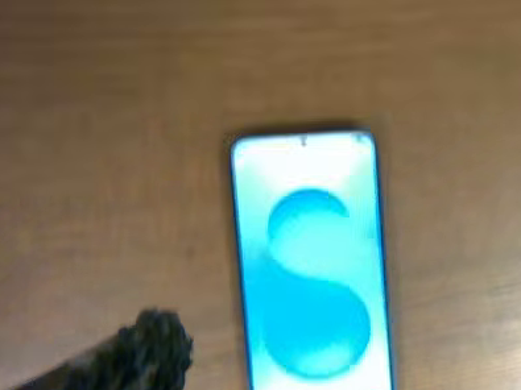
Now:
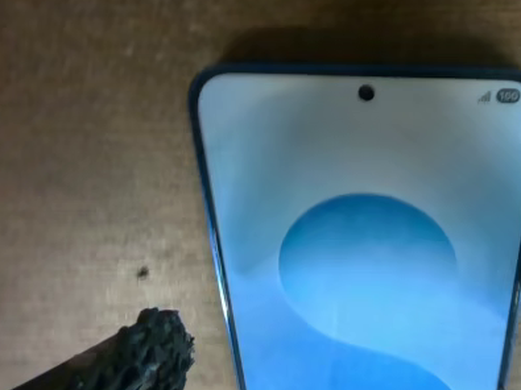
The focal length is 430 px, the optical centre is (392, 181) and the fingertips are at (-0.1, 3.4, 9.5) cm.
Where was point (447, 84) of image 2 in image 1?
[336, 135]
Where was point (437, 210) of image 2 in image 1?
[339, 192]
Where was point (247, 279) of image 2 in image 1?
[251, 242]
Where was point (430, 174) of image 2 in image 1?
[334, 175]
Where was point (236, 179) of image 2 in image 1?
[248, 187]
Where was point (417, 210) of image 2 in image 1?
[330, 193]
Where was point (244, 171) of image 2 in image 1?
[251, 183]
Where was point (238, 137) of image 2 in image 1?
[249, 168]
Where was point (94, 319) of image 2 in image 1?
[154, 290]
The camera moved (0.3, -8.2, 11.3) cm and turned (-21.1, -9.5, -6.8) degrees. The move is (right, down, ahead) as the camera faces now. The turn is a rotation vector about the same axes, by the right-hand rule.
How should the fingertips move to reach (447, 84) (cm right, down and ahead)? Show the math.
Match in image 1: (336, 135)
Lens distortion: small
Without the rotation = (336, 135) rotated by (21.1, 9.5, 6.8) degrees = (423, -42)
Disparity in y = -42 - 84 = -126 px
Pixels from centre = -42 - 181 = -223 px
Depth = (focal length · move down - pixels from centre · move ahead) / disparity = (430 · (-8.2) - (-223) · 11.3) / (-126) = (-3526 - (-2519.9)) / (-126) = -1006.1 / (-126) = 8.0 cm
Right of the camera = (x - centre x) · depth / focal length = (447 - 392) · 8.0 / 430 = 1.0 cm
Down from the camera = (y - centre y) · depth / focal length = (84 - 181) · 8.0 / 430 = -1.8 cm
Offset = (right, down, depth) - fingertips = (1.0, -1.8, 8.0) - (-0.1, 3.4, 9.5) = (1.1, -5.2, -1.5) cm
Between the fingers? no
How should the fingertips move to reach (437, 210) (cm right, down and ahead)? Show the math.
Match in image 1: (339, 192)
Lens distortion: small
Without the rotation = (339, 192) rotated by (21.1, 9.5, 6.8) degrees = (419, 26)
Disparity in y = 26 - 210 = -184 px
Pixels from centre = 26 - 181 = -155 px
Depth = (focal length · move down - pixels from centre · move ahead) / disparity = (430 · (-8.2) - (-155) · 11.3) / (-184) = (-3526 - (-1751.5)) / (-184) = -1774.5 / (-184) = 9.6 cm
Right of the camera = (x - centre x) · depth / focal length = (437 - 392) · 9.6 / 430 = 1.0 cm
Down from the camera = (y - centre y) · depth / focal length = (210 - 181) · 9.6 / 430 = 0.6 cm
Offset = (right, down, depth) - fingertips = (1.0, 0.6, 9.6) - (-0.1, 3.4, 9.5) = (1.1, -2.8, 0.1) cm
Between the fingers? no
